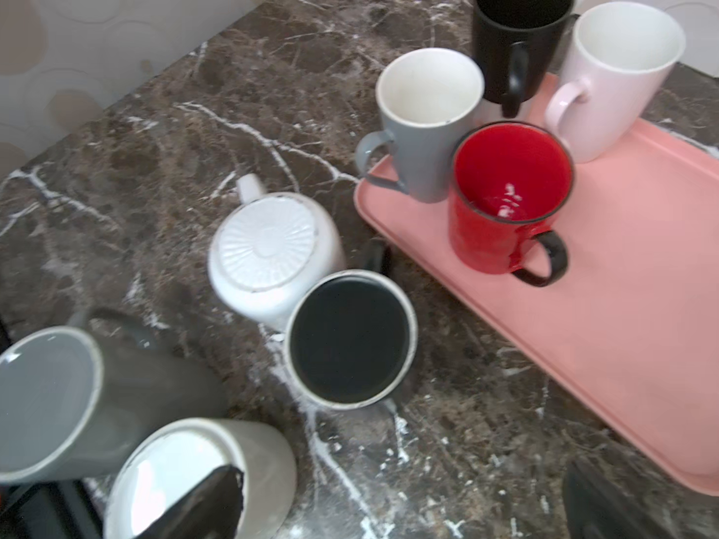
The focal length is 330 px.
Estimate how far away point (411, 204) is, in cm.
33.8
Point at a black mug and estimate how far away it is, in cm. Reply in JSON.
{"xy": [508, 40], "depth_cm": 27.8}
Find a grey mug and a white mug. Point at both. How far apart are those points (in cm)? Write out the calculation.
Grey mug: at (429, 87), depth ≈ 28.0 cm
White mug: at (629, 42), depth ≈ 28.0 cm
Offset in the image plane ≈ 17.4 cm
Depth offset = 28.0 - 28.0 = 0.0 cm
Straight-line distance = √(offset in the image plane² + depth offset²) = √(17.4² + 0.0²) = 17.4 cm
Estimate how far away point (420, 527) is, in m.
0.24
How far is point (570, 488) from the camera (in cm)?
9.1
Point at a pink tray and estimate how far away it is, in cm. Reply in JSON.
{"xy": [675, 330], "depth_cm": 27.3}
